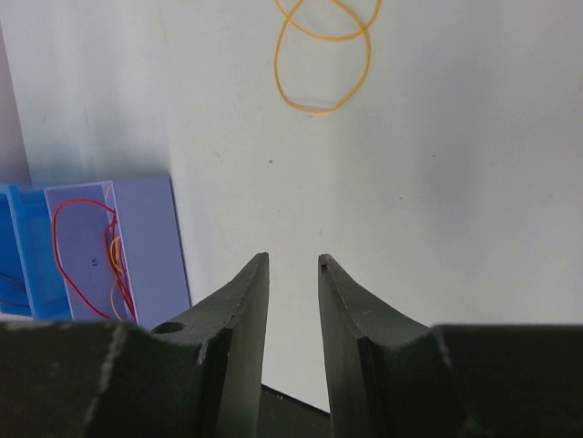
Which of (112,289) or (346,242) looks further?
(112,289)

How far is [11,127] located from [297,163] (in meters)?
0.65

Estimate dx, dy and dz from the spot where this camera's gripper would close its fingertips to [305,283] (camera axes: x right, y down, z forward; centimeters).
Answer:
(1.1, 4.1, 18.7)

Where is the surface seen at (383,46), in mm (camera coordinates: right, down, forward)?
(63, -126, 254)

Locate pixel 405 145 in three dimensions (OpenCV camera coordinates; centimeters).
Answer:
(8.0, -5.5, 25.9)

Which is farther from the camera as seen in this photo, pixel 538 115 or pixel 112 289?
pixel 112 289

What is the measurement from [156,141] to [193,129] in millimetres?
71

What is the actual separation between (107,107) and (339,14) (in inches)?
13.79

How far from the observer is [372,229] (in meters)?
0.29

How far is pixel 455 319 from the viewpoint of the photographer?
0.26 metres

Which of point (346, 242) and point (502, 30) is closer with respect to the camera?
point (502, 30)

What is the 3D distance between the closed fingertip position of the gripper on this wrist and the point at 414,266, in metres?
0.15

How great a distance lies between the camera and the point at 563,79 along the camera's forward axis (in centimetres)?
20.1

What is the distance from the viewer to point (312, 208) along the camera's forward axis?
31.6 cm

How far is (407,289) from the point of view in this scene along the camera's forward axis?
280 mm

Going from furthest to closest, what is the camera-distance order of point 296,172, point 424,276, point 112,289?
point 112,289, point 296,172, point 424,276

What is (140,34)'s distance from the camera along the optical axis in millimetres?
404

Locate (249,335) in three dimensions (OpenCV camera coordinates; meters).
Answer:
(-0.011, 0.028, 0.087)

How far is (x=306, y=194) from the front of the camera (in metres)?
0.32

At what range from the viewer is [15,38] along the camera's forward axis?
585 mm

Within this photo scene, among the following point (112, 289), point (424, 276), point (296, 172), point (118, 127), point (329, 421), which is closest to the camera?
point (424, 276)

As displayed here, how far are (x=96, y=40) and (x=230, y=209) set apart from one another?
30.3cm

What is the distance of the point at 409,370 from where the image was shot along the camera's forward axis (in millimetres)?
40

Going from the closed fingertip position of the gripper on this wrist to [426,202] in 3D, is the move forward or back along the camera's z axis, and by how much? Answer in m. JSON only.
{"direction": "forward", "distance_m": 0.109}

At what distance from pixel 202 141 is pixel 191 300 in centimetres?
19.8

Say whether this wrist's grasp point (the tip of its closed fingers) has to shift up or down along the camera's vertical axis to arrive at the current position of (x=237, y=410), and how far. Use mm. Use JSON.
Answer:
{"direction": "down", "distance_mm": 21}

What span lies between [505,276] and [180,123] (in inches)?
13.47
